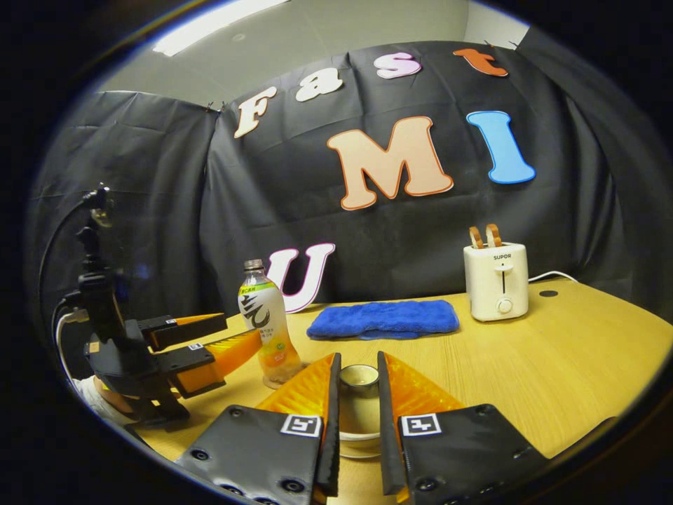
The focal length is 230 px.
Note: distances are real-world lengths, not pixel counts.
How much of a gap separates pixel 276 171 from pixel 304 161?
0.14 meters

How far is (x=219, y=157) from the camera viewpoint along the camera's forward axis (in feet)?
3.63

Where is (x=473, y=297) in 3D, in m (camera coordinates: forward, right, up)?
(0.403, 0.286, -0.108)

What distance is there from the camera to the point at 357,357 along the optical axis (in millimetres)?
366

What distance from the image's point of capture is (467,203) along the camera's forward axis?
59.6cm

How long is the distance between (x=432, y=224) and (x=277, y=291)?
0.54 m

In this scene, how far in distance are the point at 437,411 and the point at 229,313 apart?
1.19 metres

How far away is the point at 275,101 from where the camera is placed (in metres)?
0.94

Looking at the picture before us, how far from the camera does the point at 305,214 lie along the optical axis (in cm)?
83.8

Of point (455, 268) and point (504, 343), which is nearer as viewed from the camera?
point (504, 343)

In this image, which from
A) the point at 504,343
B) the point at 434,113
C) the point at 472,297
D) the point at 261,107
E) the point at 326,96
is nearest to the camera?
the point at 504,343

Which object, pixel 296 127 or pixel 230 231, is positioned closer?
pixel 296 127

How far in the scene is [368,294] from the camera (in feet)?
2.54

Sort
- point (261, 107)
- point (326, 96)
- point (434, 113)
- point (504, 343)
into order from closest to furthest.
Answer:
point (504, 343)
point (434, 113)
point (326, 96)
point (261, 107)

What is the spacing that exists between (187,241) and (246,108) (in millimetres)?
974

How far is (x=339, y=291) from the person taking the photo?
0.81m

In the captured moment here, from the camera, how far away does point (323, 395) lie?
0.295ft

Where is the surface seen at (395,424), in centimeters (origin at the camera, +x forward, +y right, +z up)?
(6.2, 2.1, -7.7)

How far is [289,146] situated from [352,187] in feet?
1.30

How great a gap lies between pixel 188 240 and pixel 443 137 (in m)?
1.30

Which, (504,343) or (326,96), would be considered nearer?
(504,343)

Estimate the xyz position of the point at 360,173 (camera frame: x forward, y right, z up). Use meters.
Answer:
(0.738, 0.079, 0.311)

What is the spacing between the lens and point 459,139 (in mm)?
590
